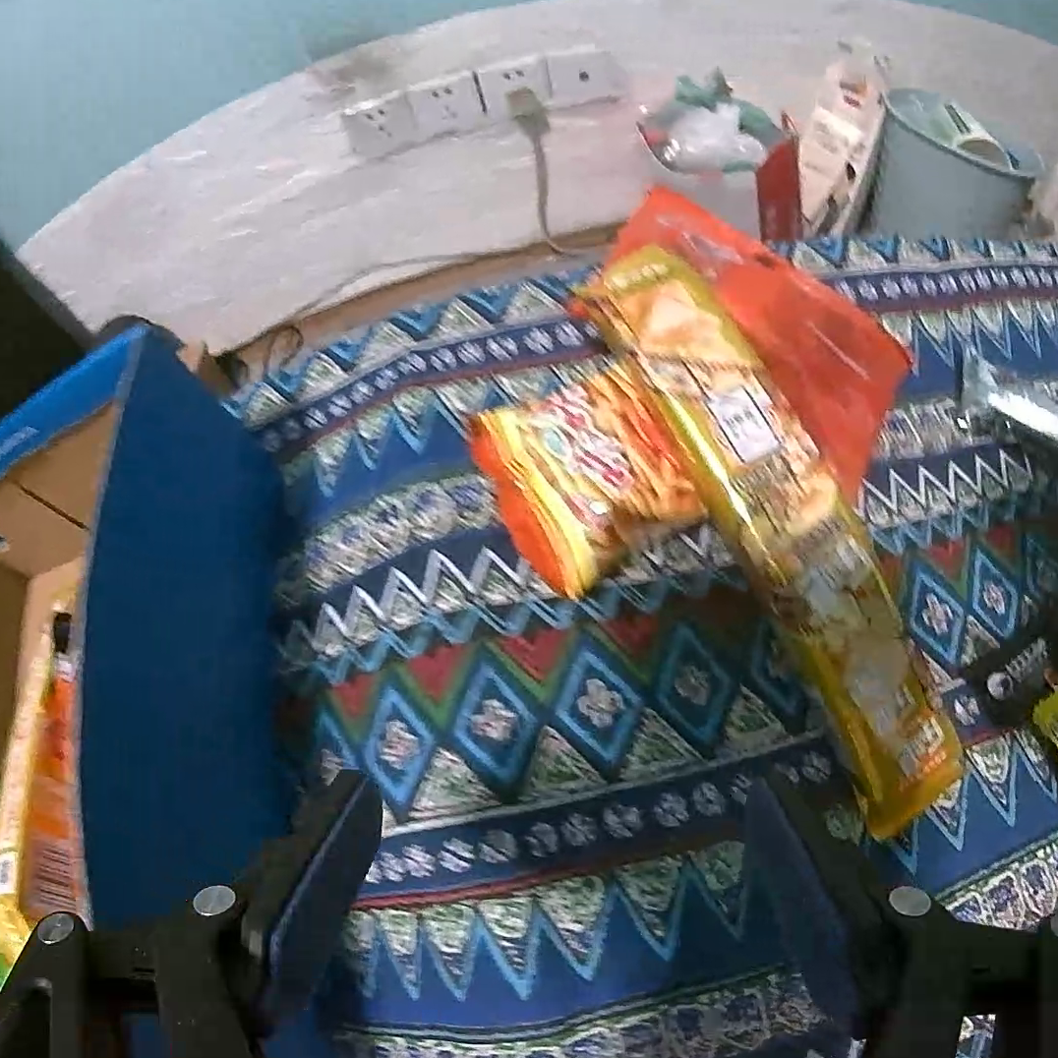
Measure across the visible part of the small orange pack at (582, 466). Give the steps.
Real size ≈ 6.6 cm
Opposite edges: (547, 396), (626, 555)
Size in pixels = √((626 - 547)² + (555 - 396)²) = 178 px
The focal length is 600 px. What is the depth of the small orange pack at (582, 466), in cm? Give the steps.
Distance from the camera = focal length · real size / size in pixels = 600 · 6.6 / 178 = 22.2 cm
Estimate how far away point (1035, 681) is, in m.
0.18
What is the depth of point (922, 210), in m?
0.56
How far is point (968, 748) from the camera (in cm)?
19.6
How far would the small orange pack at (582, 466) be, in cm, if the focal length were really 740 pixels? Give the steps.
Distance from the camera = focal length · real size / size in pixels = 740 · 6.6 / 178 = 27.4 cm
